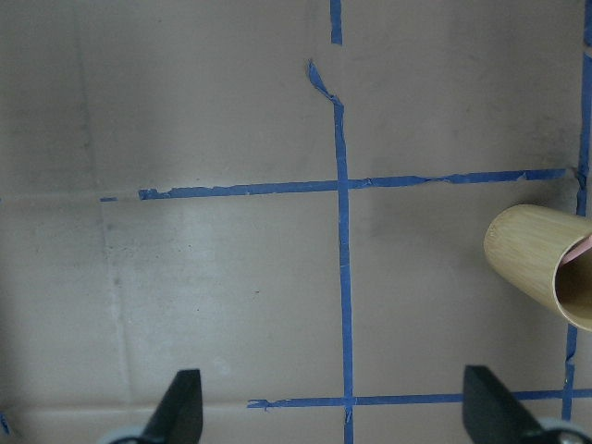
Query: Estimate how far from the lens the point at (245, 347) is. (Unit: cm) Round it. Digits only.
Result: 46
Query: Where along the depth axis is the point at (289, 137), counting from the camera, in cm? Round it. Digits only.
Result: 42
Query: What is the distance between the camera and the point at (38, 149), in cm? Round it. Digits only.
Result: 43
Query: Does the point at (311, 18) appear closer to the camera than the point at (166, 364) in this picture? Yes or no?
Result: Yes.
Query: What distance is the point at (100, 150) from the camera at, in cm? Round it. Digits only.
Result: 43
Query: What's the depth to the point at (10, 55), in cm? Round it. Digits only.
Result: 42
